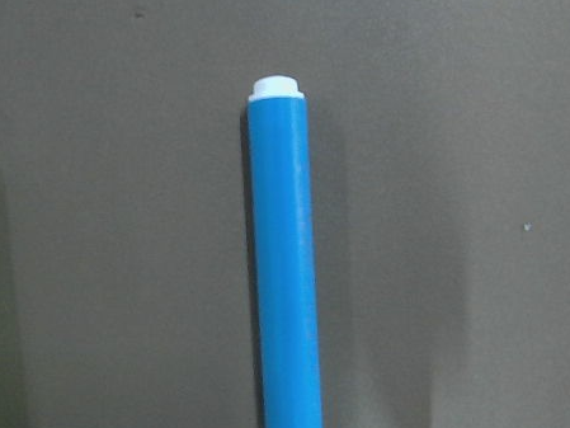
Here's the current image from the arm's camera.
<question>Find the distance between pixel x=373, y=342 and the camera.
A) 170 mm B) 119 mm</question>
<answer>A)</answer>
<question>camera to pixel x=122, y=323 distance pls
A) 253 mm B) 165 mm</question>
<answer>B)</answer>
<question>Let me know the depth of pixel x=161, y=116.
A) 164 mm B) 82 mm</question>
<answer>A)</answer>
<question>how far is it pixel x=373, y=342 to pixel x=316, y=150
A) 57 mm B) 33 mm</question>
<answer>A)</answer>
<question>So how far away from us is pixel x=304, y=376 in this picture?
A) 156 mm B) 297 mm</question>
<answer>A)</answer>
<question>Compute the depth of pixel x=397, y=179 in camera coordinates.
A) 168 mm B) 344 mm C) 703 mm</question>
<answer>A)</answer>
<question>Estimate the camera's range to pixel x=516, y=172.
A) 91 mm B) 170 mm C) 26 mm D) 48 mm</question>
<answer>B)</answer>
